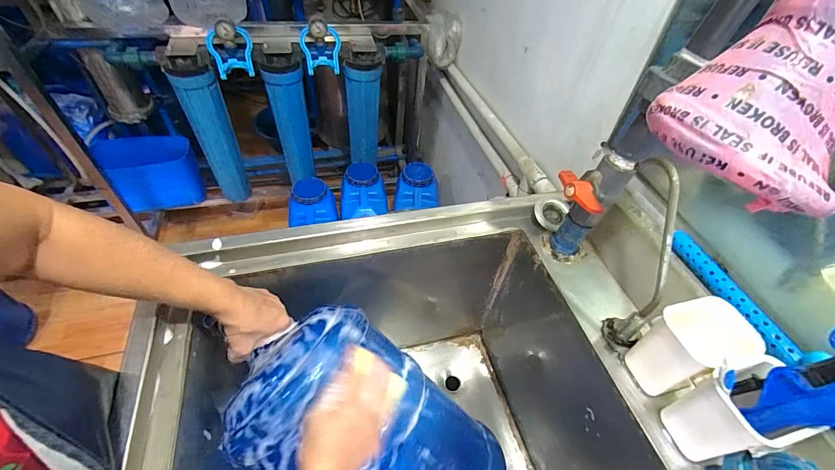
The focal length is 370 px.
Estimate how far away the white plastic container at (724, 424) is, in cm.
38.5
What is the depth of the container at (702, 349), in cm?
43.6
